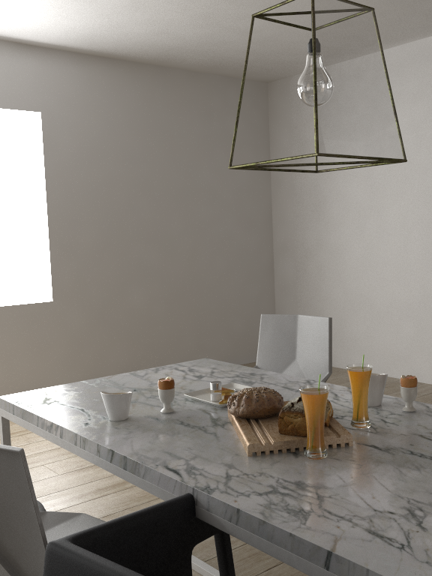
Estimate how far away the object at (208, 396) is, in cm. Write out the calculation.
Opposite edges: (192, 399), (249, 385)
Actual span: about 18.9 cm
Span in pixels = sqrt((249 - 192)^2 + (399 - 385)^2) = 59 px
Focal length: about 670 px
Distance from the camera = focal length * actual span / span in pixels = 670 * 18.9 / 59 = 214.6 cm
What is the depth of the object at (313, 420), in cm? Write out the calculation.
Opposite edges: (319, 381), (319, 458)
Actual span: about 18.0 cm
Span in pixels = 458 - 381 = 77 px
Distance from the camera = focal length * actual span / span in pixels = 670 * 18.0 / 77 = 156.6 cm
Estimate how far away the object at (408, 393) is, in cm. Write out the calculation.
Opposite edges: (408, 374), (408, 411)
Actual span: about 10.6 cm
Span in pixels = 411 - 374 = 37 px
Distance from the camera = focal length * actual span / span in pixels = 670 * 10.6 / 37 = 191.9 cm
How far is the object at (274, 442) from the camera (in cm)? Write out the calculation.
Opposite edges: (237, 435), (352, 438)
Actual span: about 30.7 cm
Span in pixels = sqrt((352 - 237)^2 + (438 - 435)^2) = 115 px
Distance from the camera = focal length * actual span / span in pixels = 670 * 30.7 / 115 = 178.9 cm
